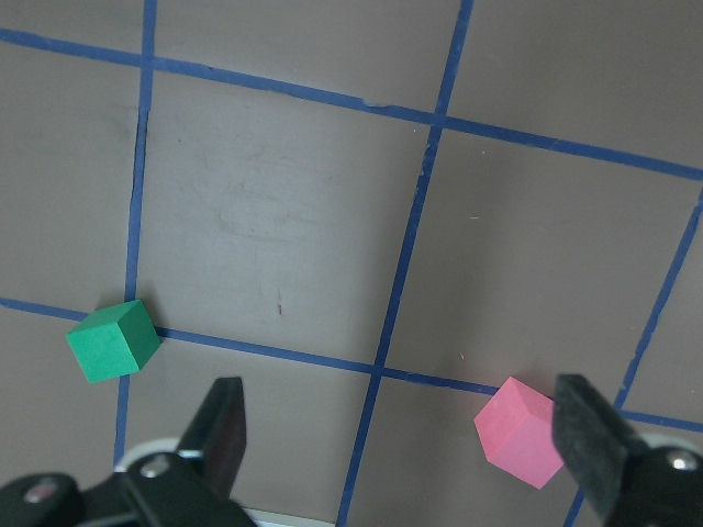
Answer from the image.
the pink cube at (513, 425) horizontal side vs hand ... Right.
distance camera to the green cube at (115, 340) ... 43.3 cm.
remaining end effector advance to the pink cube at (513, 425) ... 26.5 cm.
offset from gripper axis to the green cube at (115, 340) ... 22.4 cm left and 8.4 cm down.
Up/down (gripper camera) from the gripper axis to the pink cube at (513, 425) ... Down.
